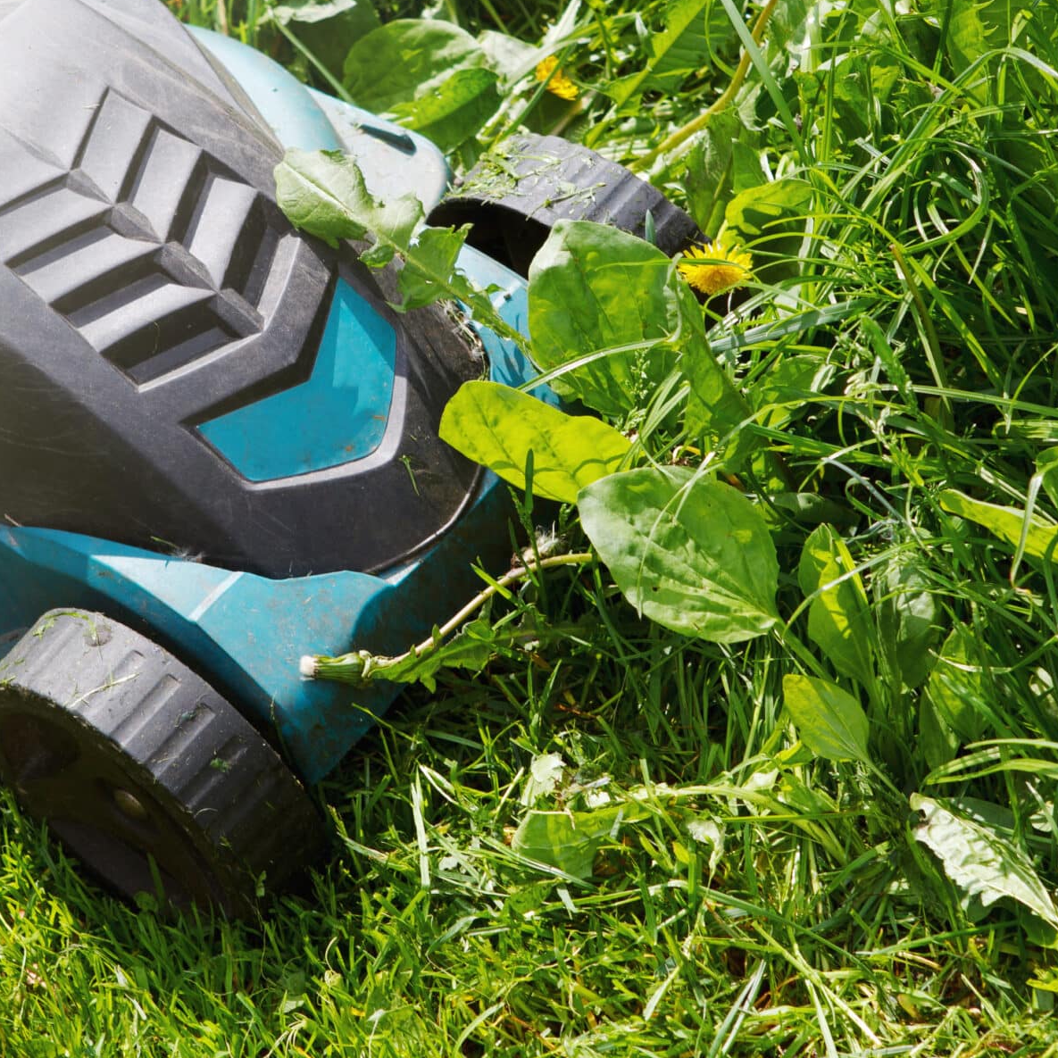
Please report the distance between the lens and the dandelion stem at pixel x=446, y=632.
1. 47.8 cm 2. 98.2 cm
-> 2
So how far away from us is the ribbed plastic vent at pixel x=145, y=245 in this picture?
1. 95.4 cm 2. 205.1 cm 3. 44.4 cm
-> 1
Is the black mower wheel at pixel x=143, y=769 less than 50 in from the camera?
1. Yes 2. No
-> 1
